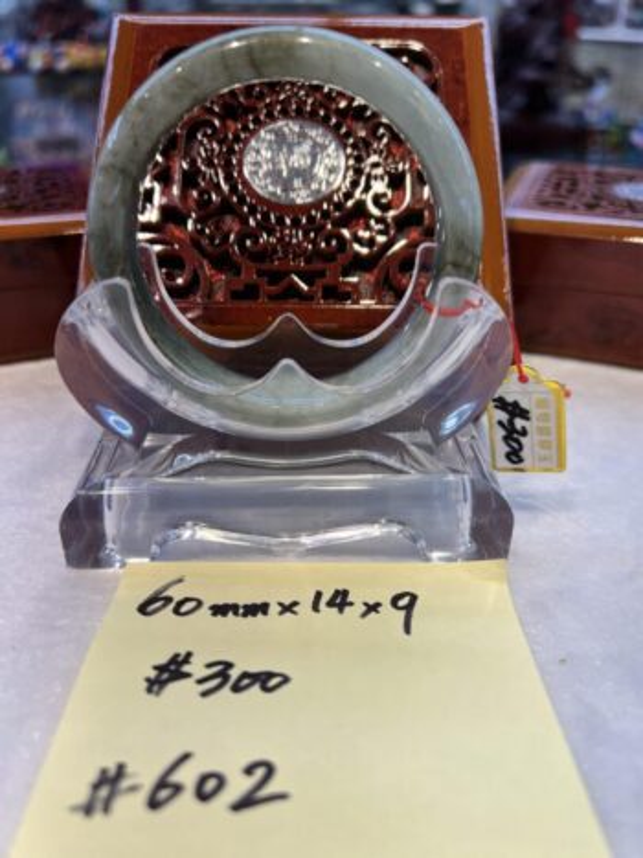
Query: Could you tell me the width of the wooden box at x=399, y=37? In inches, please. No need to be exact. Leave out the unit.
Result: 4
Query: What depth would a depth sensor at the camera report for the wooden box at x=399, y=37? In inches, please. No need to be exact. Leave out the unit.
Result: 15
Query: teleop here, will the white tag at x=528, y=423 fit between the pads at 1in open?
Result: Yep
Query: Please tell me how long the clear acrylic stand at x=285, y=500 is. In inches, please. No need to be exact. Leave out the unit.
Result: 3
